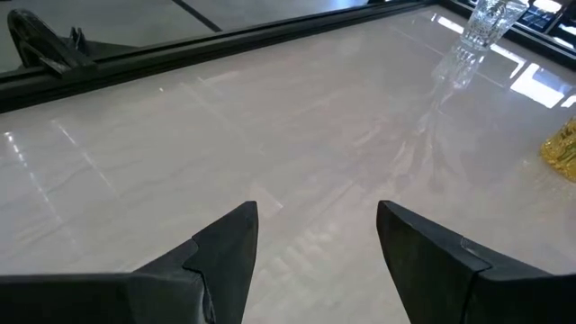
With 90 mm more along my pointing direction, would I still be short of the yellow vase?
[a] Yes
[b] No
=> [a] Yes
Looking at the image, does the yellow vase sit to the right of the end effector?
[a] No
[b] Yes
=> [b] Yes
